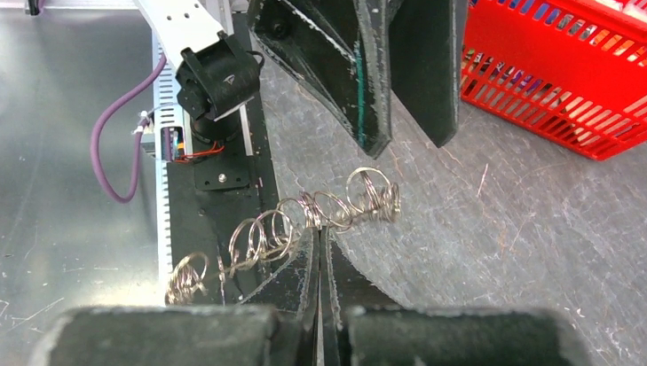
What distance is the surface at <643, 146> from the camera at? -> 683 millimetres.
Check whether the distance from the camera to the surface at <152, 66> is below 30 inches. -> Yep.
